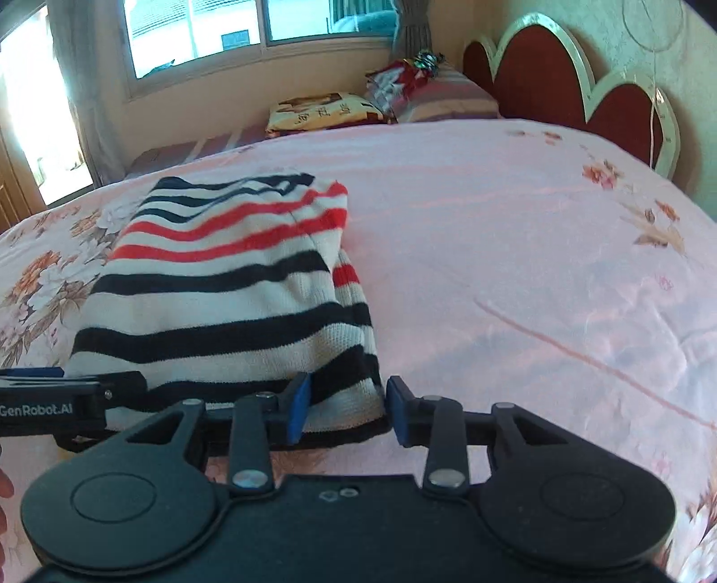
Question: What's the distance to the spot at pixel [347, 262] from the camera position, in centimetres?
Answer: 21.5 centimetres

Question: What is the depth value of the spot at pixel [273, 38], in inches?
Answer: 57.5 inches

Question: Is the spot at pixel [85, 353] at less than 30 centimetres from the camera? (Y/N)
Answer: Y

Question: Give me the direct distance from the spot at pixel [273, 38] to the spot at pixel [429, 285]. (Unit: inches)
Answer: 80.5 inches

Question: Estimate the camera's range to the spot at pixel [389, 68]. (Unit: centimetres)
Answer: 131.4 centimetres

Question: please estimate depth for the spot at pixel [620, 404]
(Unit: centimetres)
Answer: 15.3 centimetres

